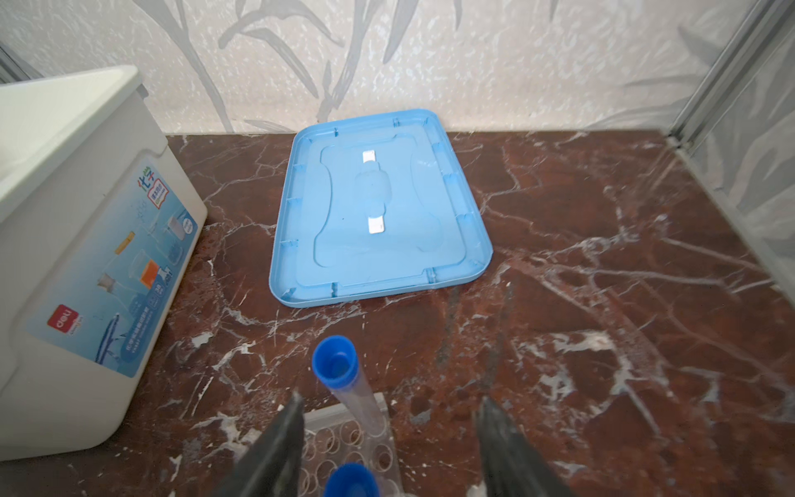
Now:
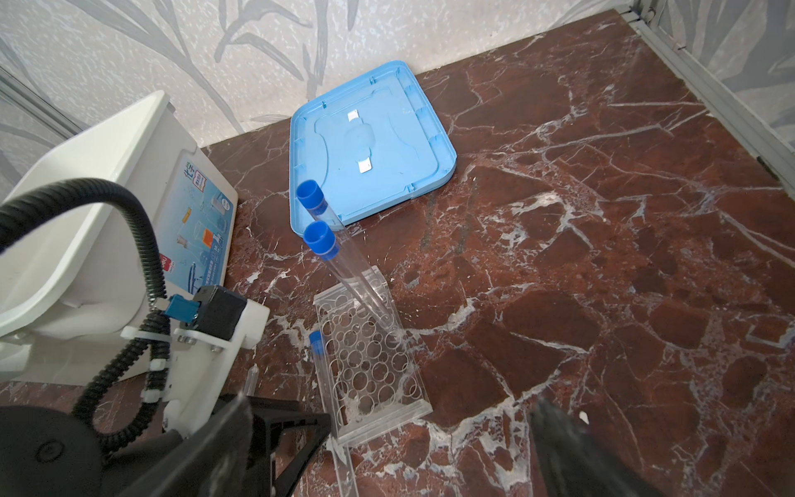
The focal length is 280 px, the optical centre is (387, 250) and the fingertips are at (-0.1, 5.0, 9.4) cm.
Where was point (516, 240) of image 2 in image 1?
[560, 389]
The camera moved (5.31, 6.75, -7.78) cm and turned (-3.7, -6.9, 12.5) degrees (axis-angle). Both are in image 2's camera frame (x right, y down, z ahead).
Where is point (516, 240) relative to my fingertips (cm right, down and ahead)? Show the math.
Same point in image 1: (560, 389)
Lens distortion: small
With the camera's turn undone = (560, 389) rotated by (3.7, 6.9, -12.5) degrees = (632, 332)
Parallax in x = 632 - 516 = 116 px
Pixels from centre = 632 - 387 = 245 px
Depth = (focal length * move right - pixels from centre * move ahead) / parallax = (280 * 5.31 - 245 * (-7.78)) / 116 = (1486.8 - (-1906.1)) / 116 = 3392.9 / 116 = 29.2 cm
Right of the camera = (x - centre x) * depth / focal length = (516 - 387) * 29.2 / 280 = 13.5 cm
Down from the camera = (y - centre y) * depth / focal length = (240 - 250) * 29.2 / 280 = -1.0 cm
Offset = (right, down, depth) - fingertips = (13.5, -1.0, 29.2) - (-0.1, 5.0, 9.4) = (13.6, -6.0, 19.8) cm
Is that point where the fingertips would close? no
